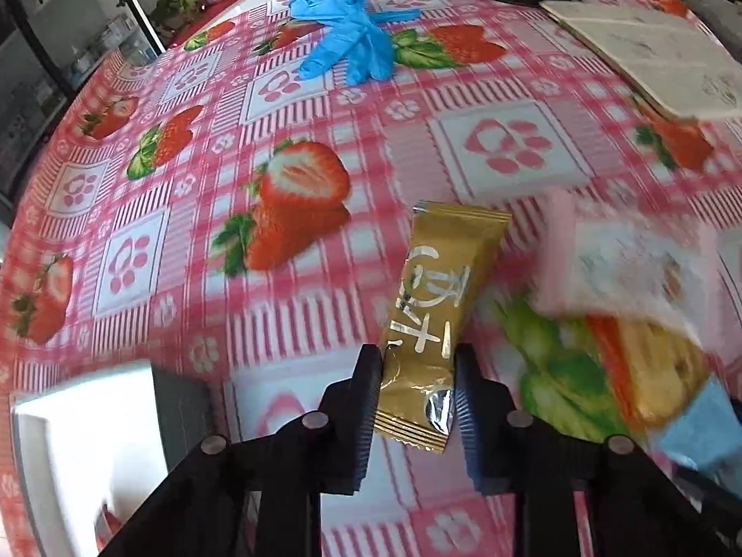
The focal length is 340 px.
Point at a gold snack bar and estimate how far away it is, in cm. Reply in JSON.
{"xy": [455, 241], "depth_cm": 12.0}
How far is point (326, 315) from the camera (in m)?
0.140
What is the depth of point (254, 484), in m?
0.062
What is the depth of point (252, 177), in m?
0.180
